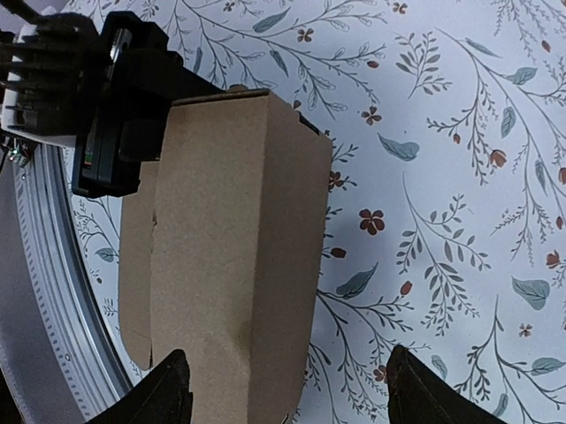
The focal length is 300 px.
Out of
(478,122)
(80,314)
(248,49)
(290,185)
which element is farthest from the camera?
(80,314)

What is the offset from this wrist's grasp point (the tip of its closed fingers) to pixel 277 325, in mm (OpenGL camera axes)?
(-4, 2, -34)

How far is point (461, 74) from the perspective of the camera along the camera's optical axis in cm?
16.4

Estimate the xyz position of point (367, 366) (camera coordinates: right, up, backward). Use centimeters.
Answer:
(5.6, -10.5, -18.0)

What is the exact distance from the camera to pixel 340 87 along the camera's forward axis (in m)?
0.192

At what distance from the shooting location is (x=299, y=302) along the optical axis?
0.498 feet

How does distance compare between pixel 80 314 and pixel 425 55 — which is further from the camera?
pixel 80 314

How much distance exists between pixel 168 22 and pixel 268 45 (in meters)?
0.130

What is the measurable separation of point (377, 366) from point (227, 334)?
0.400ft

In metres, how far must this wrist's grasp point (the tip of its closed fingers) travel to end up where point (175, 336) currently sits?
0.054

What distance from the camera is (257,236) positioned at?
10.7 centimetres

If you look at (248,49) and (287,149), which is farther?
(248,49)

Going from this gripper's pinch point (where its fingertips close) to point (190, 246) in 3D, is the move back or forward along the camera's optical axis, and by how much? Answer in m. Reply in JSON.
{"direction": "forward", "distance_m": 0.022}

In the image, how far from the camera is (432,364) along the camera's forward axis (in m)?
0.165

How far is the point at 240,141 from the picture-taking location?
109mm

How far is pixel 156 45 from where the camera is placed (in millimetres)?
153

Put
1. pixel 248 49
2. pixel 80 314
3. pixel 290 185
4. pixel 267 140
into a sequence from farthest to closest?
pixel 80 314 > pixel 248 49 > pixel 290 185 > pixel 267 140

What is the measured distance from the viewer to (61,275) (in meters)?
0.300

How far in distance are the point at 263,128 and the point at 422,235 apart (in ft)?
0.402

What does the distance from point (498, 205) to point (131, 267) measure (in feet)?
0.968

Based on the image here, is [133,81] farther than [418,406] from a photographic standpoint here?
Yes

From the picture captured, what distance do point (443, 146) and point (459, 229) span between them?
2.08 inches

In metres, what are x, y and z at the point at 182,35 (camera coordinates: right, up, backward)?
(-0.097, 0.167, -0.243)

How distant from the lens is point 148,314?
242mm

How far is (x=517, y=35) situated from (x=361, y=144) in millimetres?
152

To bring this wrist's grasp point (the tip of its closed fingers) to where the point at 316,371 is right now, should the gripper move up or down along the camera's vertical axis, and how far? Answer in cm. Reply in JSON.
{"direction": "down", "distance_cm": 6.1}

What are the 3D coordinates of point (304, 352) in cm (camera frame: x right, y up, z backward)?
(1.3, -8.9, -17.5)
